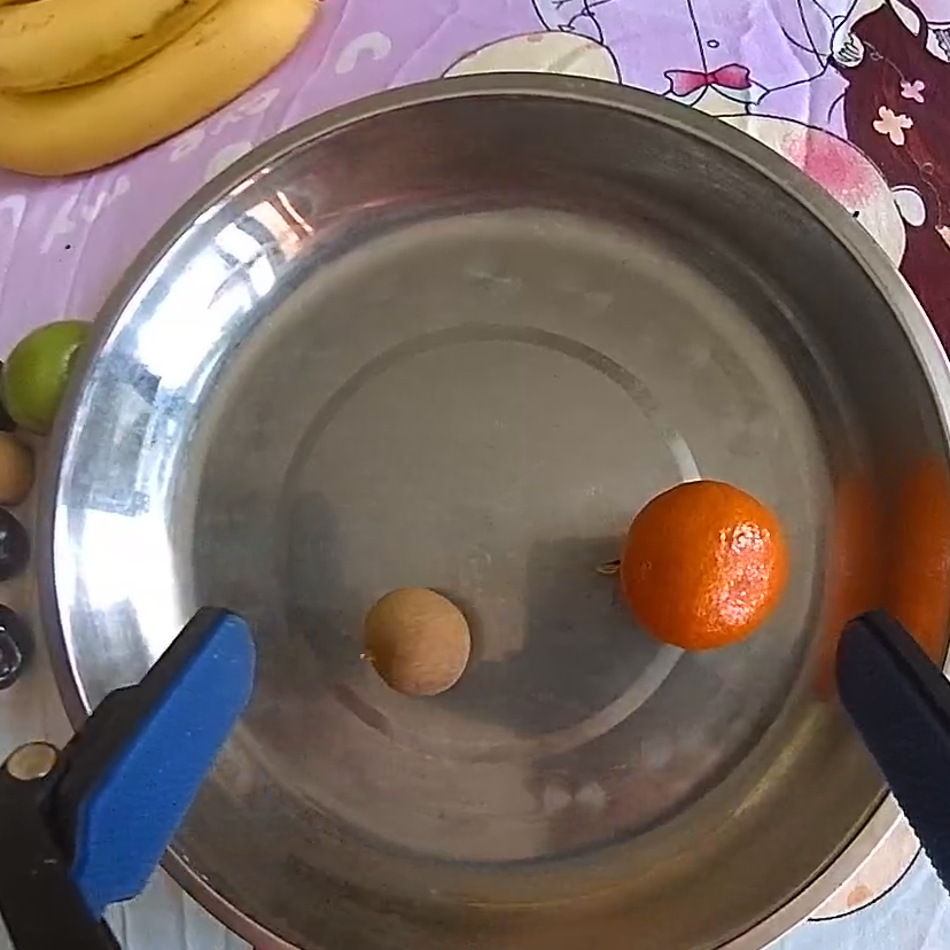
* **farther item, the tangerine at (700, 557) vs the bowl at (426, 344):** bowl
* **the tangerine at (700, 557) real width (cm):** 3.7
